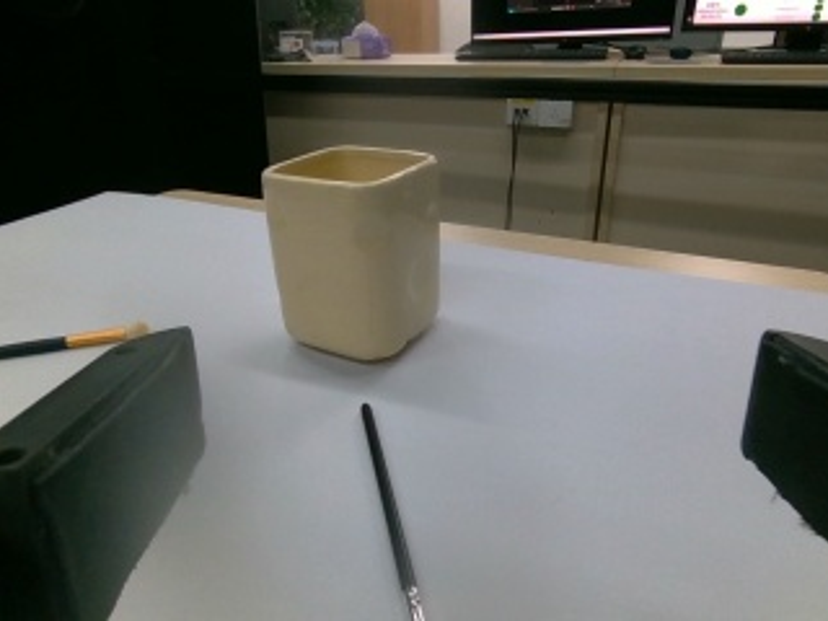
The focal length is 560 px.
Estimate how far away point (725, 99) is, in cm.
99.7
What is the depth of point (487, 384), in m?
0.315
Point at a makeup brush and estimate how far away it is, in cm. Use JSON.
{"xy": [99, 337], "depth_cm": 36.3}
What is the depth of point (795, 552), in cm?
21.0
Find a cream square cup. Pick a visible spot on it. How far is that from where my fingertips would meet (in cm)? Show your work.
Where the fingertips would meet: at (465, 341), depth: about 11.2 cm
Cream square cup: at (350, 195), depth: about 28.3 cm
Forward = object depth - fingertip depth = 28.3 - 11.2 = 17.1 cm
Right of the fingertips: about -4.4 cm
Down from the fingertips: about -6.4 cm
Distance = sqrt(forward^2 + right^2 + down^2) = sqrt(17.1^2 + (-4.4)^2 + (-6.4)^2) = 18.8 cm
